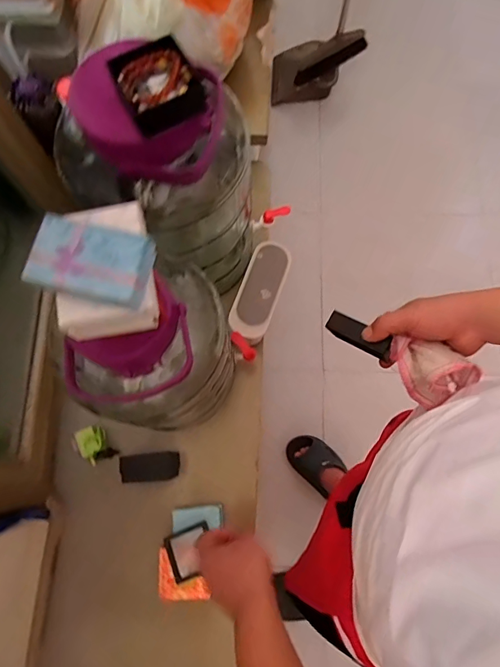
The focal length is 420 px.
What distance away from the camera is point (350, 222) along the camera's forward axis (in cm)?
200.7

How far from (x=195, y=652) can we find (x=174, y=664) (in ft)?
0.12

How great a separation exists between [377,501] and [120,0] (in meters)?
0.76

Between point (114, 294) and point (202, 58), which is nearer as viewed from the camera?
point (114, 294)

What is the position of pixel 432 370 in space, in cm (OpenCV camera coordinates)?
(19.6, 4.0, 45.4)

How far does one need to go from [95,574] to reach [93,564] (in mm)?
16

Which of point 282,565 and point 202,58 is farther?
point 282,565

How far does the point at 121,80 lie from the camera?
1.415 feet

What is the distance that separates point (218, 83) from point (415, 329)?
38.0 centimetres

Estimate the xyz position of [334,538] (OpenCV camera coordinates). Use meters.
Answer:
(0.111, 0.269, 0.556)

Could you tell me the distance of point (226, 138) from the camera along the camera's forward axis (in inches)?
23.32

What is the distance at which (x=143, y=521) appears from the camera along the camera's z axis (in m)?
0.78

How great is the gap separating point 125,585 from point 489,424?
2.321 ft

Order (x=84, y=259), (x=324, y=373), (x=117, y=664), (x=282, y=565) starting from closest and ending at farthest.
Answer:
(x=84, y=259) < (x=117, y=664) < (x=282, y=565) < (x=324, y=373)

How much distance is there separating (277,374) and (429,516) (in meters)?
1.10

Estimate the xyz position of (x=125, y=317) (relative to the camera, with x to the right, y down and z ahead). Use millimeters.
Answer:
(-98, -13, 331)

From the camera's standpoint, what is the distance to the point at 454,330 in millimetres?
464

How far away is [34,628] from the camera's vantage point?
643 millimetres

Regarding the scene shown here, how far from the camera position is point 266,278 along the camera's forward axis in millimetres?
749

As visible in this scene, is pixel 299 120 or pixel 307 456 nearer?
pixel 307 456

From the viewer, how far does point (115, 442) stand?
0.72 metres

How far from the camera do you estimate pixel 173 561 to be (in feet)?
2.12

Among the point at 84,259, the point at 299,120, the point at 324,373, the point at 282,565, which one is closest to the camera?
the point at 84,259
